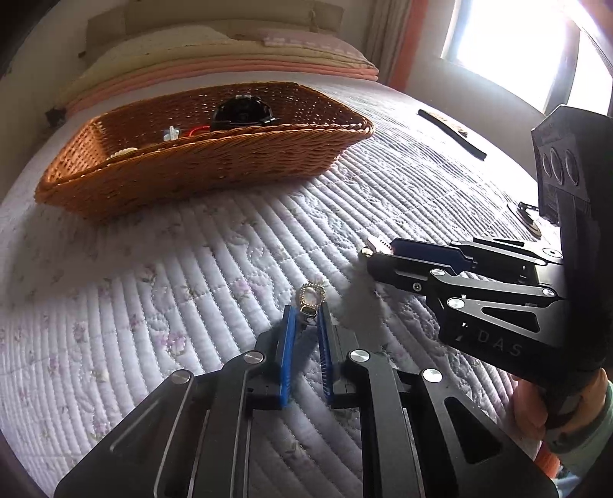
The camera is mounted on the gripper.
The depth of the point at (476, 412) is 0.04 meters.
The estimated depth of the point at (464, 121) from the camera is 1.26 meters.
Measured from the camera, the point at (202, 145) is 0.12 meters away.
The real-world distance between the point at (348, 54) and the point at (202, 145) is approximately 1.45 meters.
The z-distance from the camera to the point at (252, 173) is 0.18 meters.
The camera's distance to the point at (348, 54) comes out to 1.00 meters.
